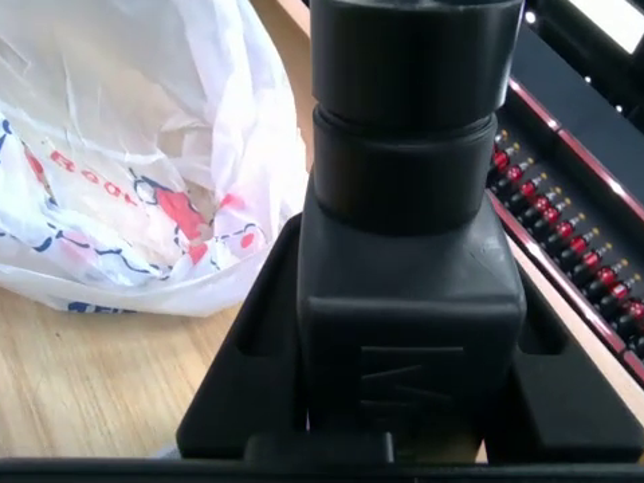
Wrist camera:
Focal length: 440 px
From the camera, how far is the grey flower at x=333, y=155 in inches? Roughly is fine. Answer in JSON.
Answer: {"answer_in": null}
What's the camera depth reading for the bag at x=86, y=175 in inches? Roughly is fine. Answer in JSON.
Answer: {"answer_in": 11}
